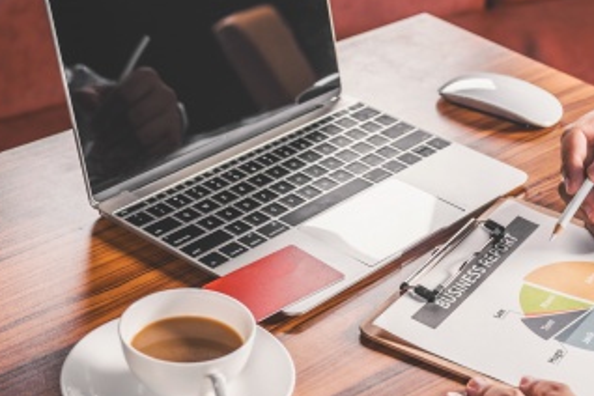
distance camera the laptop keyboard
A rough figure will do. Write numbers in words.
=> one hundred thirty-three centimetres
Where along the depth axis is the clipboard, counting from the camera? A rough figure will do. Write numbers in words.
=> one hundred twenty-eight centimetres
